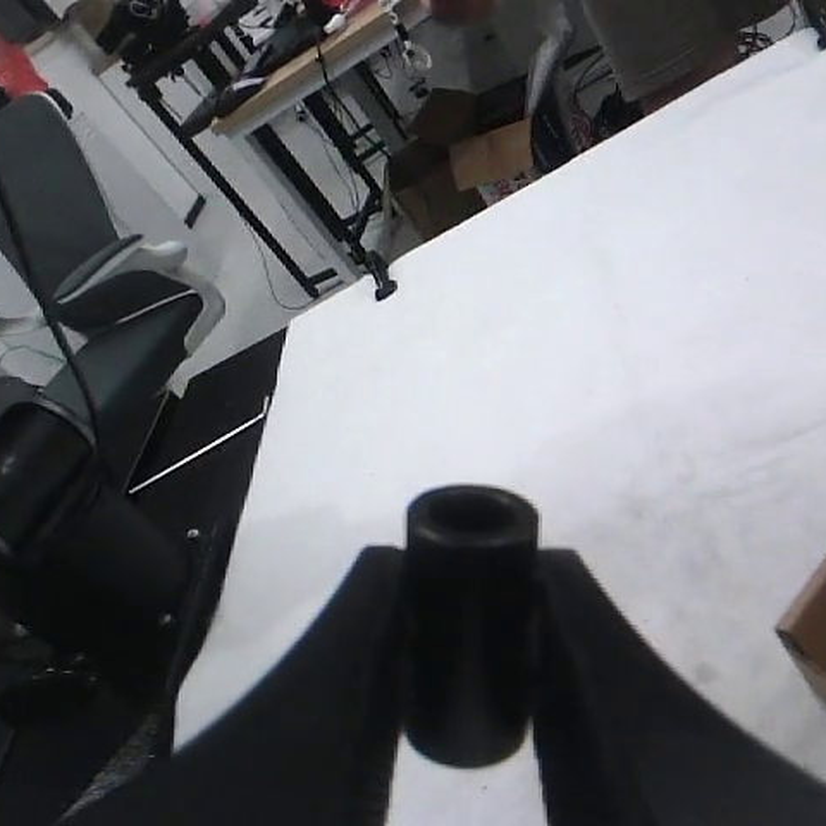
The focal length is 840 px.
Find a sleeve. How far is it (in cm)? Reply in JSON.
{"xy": [470, 628], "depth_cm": 10.3}
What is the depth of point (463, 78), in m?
3.409
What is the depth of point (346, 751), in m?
0.070
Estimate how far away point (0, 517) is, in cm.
47.7
